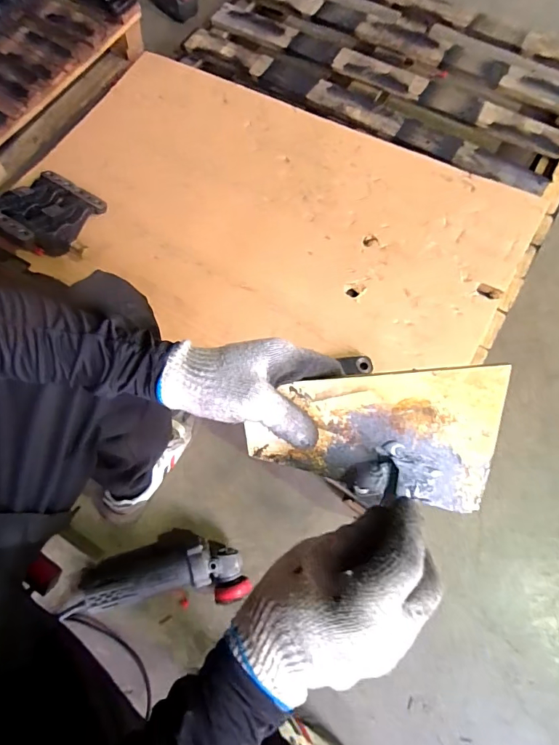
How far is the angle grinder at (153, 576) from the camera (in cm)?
71.5
